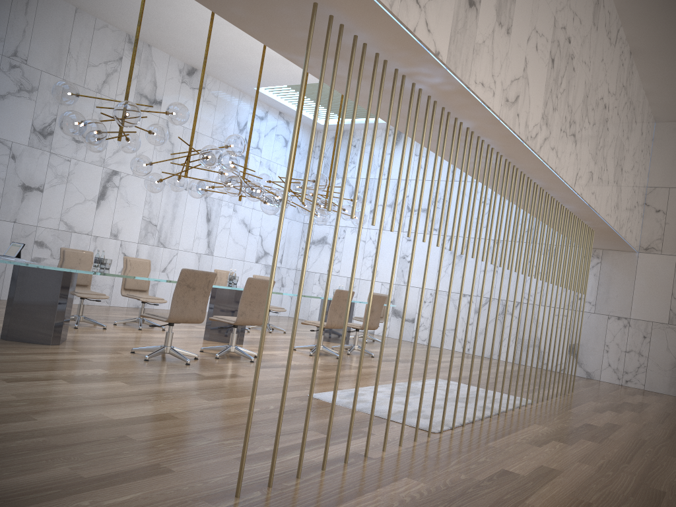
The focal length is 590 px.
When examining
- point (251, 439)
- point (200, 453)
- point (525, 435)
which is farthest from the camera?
point (525, 435)

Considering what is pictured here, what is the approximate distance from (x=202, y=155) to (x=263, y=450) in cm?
441

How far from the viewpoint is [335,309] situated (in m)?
8.46

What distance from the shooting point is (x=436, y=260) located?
1324cm

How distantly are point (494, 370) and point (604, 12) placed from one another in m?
5.88

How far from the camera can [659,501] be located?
3808mm

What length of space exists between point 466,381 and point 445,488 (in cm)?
484

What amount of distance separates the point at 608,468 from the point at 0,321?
22.3ft

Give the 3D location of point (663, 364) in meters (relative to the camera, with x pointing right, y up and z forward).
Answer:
(5.85, -2.00, 10.53)

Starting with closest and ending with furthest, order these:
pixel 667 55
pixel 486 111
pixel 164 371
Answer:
pixel 486 111 < pixel 164 371 < pixel 667 55

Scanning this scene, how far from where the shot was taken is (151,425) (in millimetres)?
3764

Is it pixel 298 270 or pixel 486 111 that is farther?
pixel 298 270

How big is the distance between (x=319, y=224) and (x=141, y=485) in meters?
7.08

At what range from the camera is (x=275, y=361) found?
7.29 metres

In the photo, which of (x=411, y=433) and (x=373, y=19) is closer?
(x=373, y=19)

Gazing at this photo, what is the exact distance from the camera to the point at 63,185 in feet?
32.8

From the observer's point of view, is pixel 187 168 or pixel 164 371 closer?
pixel 164 371

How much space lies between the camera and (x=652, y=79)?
9234 mm

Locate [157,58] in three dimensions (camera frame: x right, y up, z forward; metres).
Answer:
(-3.48, 3.76, 11.28)

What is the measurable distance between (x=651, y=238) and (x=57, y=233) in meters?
10.7

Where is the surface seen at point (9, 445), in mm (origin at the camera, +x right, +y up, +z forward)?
(-1694, -993, 3020)

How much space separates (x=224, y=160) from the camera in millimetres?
7818

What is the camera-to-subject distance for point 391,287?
3.84m
